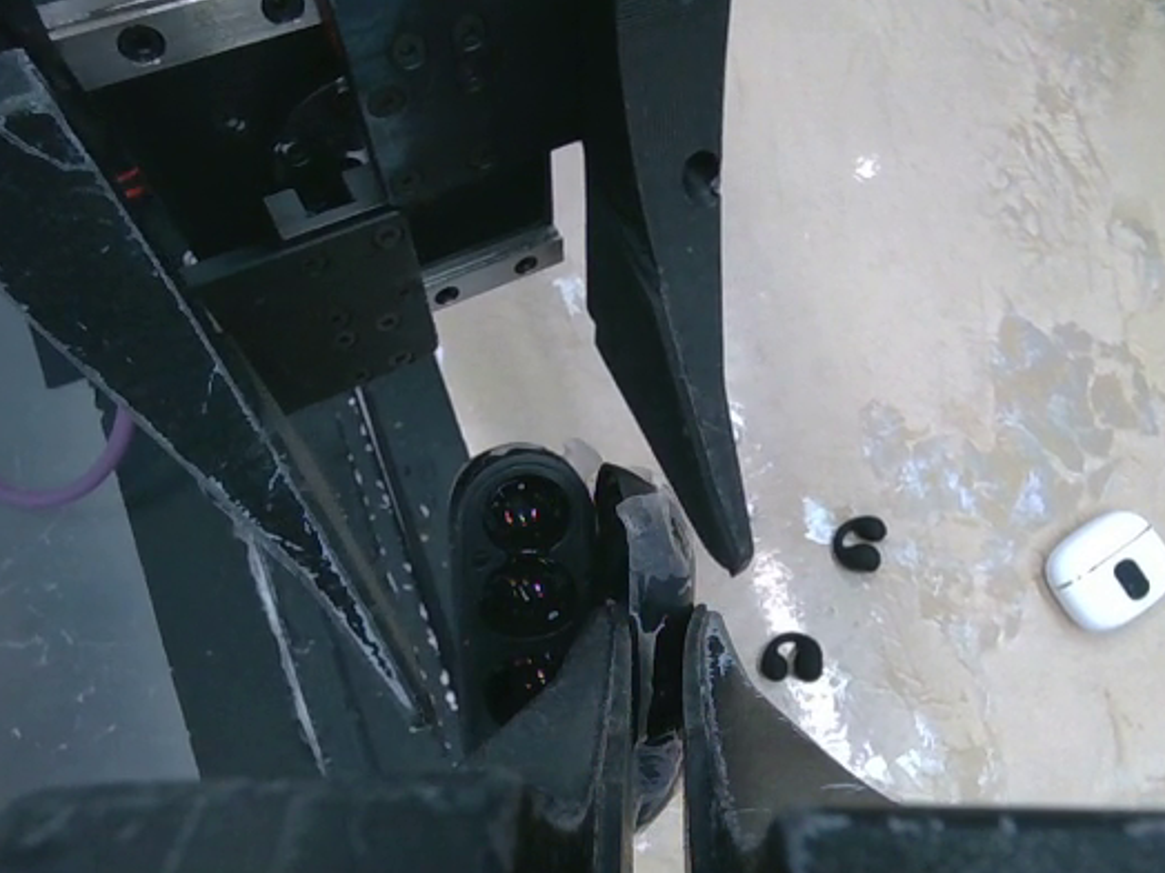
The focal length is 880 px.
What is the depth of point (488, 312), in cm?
41.1
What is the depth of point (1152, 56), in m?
0.45
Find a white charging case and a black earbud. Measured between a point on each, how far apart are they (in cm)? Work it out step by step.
White charging case: pixel (1112, 569), depth ≈ 38.1 cm
Black earbud: pixel (861, 558), depth ≈ 39.3 cm
Difference across the image ≈ 10.8 cm
Depth difference = 39.3 − 38.1 = 1.2 cm
Total distance = √(difference across the image² + depth difference²) = √(10.8² + 1.2²) = 10.9 cm
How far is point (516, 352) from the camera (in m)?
0.41
